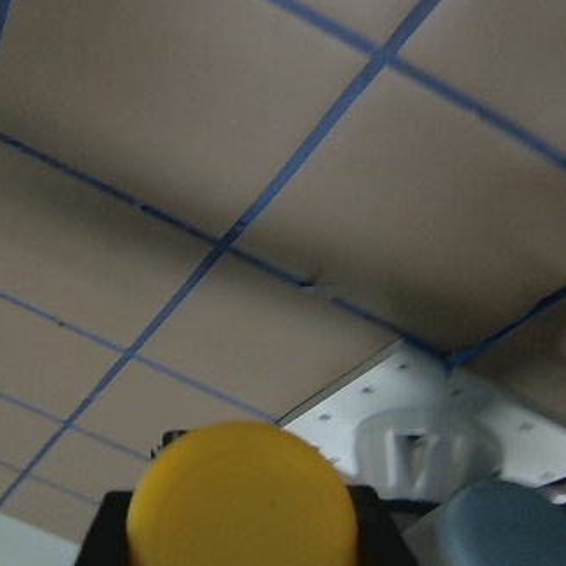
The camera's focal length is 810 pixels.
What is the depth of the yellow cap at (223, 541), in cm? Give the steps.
Physical size ≈ 3.9 cm
Edges: (129, 541), (356, 541)
Apparent size = 356 - 129 = 227 px
Depth = focal length × physical size / apparent size = 810 × 3.9 / 227 = 13.9 cm
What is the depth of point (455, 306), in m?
0.693
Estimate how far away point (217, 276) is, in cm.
74.4
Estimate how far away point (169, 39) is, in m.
0.551
